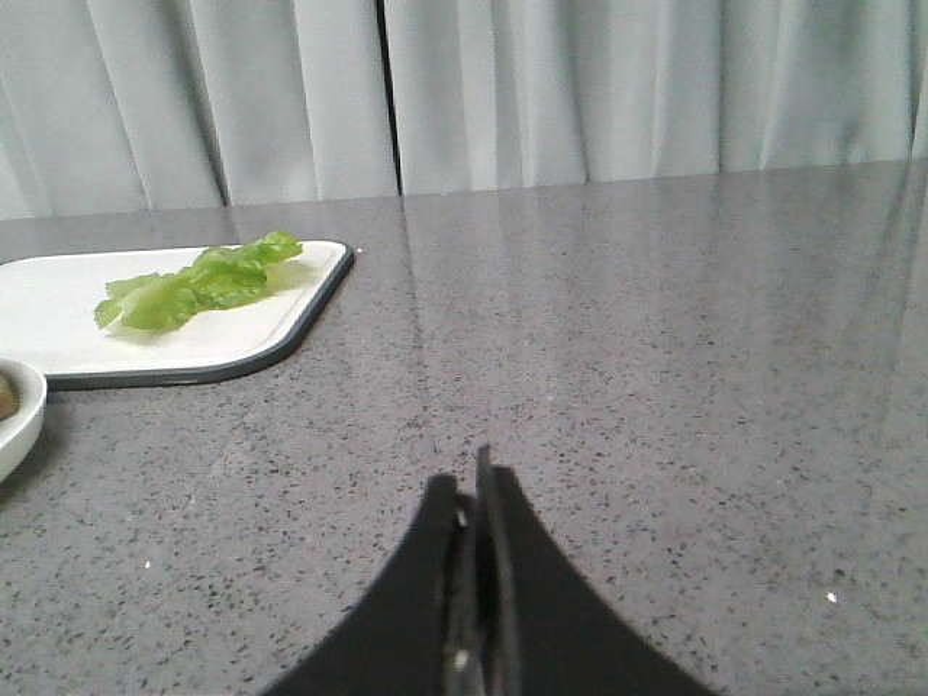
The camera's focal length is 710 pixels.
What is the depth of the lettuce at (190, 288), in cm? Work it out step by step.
Real size ~ 13.9 cm
Endpoints: (96, 322), (301, 250)
Size in pixels = sqrt((301 - 96)**2 + (322 - 250)**2) = 217 px
Depth = focal length * real size / size in pixels = 710 * 13.9 / 217 = 45.5 cm
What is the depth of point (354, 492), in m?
0.28
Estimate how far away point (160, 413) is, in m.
0.36
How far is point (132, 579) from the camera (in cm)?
24.9
